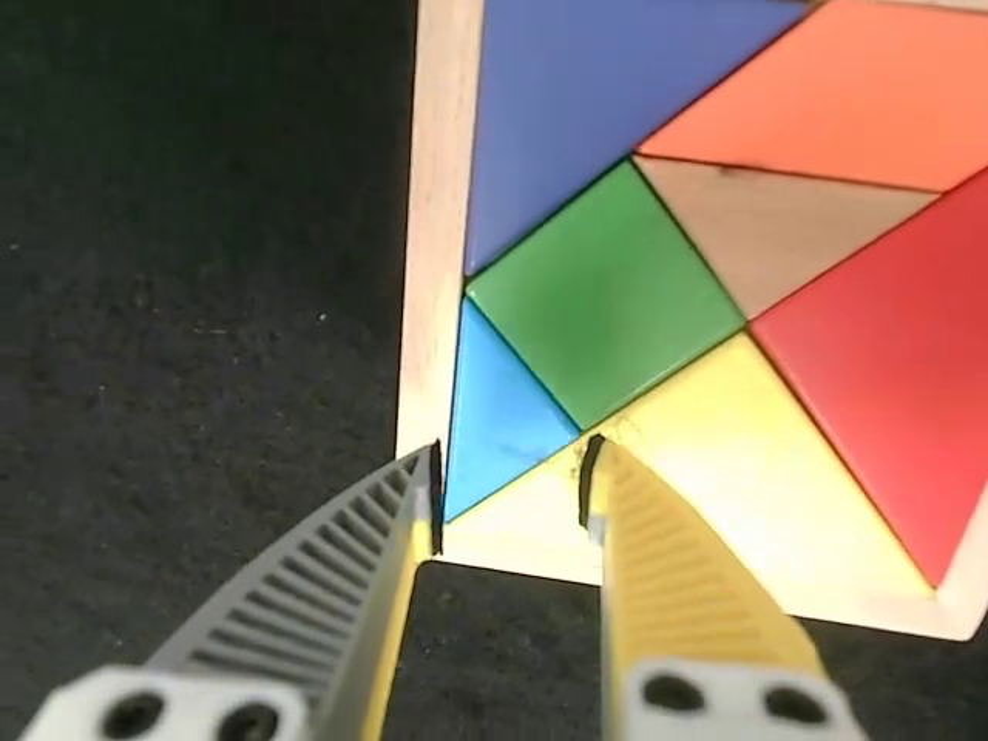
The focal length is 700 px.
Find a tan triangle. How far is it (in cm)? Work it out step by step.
Position in the image: (774, 233)
Edge pixels: (772, 304), (788, 176)
Size in pixels = sqrt((788 - 772)**2 + (304 - 176)**2) = 129 px
Physical size ~ 2.2 cm
Depth = focal length * physical size / size in pixels = 700 * 2.2 / 129 = 11.9 cm
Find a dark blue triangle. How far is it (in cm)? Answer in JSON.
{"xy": [601, 93], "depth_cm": 11.3}
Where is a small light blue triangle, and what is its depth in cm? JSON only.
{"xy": [494, 408], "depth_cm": 13.6}
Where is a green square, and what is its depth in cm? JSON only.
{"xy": [605, 294], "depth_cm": 12.5}
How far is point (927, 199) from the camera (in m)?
0.113
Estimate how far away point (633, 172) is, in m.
0.117
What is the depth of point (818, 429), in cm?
12.9
